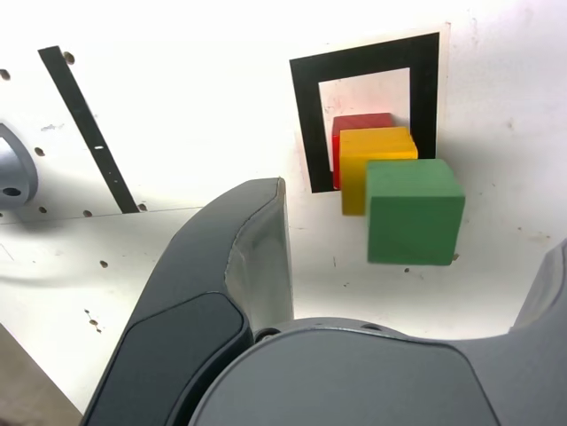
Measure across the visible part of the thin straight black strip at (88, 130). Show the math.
Physical span ≈ 14.9 cm
Edges: (47, 47), (128, 212)
Apparent span = √((128 − 47)² + (212 − 47)²) = 184 px
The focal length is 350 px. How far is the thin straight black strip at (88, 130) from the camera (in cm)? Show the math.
Depth = focal length × physical span / apparent span = 350 × 14.9 / 184 = 28.3 cm
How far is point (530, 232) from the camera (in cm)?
28.0
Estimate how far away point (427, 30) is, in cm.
21.7
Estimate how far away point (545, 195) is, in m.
0.262
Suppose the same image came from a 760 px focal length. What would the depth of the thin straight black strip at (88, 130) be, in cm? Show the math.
Depth = focal length × physical span / apparent span = 760 × 14.9 / 184 = 61.5 cm
